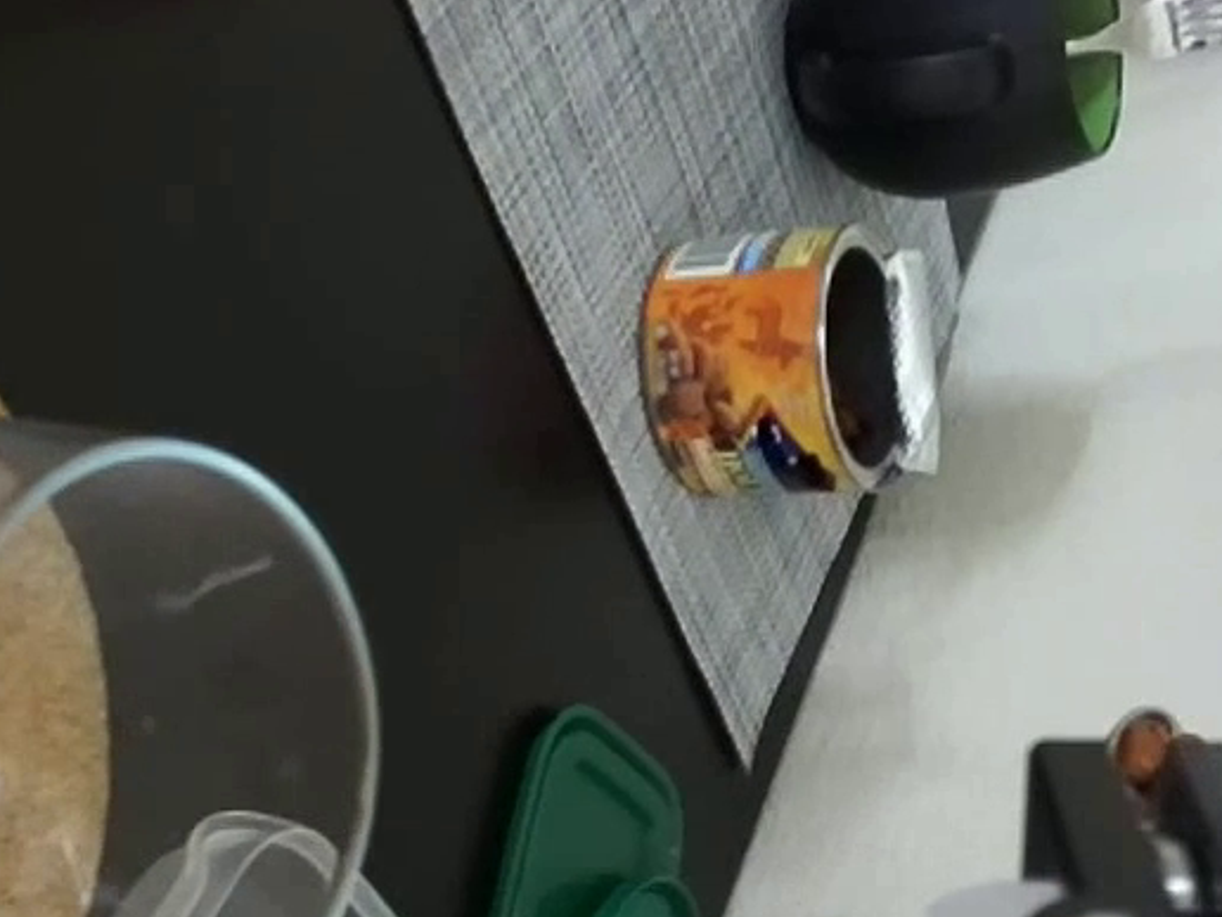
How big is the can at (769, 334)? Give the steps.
Real size ≈ 7.7 cm
Endpoints: (766, 232), (775, 485)
Apparent size = √((775 − 766)² + (485 − 232)²) = 253 px
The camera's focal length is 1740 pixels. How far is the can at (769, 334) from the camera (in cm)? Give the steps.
Depth = focal length × real size ÷ apparent size = 1740 × 7.7 ÷ 253 = 53.0 cm
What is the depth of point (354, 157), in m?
0.410
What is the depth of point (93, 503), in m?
0.212
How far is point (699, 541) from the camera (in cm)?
57.5
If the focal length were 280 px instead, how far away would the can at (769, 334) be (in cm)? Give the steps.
Depth = focal length × real size ÷ apparent size = 280 × 7.7 ÷ 253 = 8.5 cm
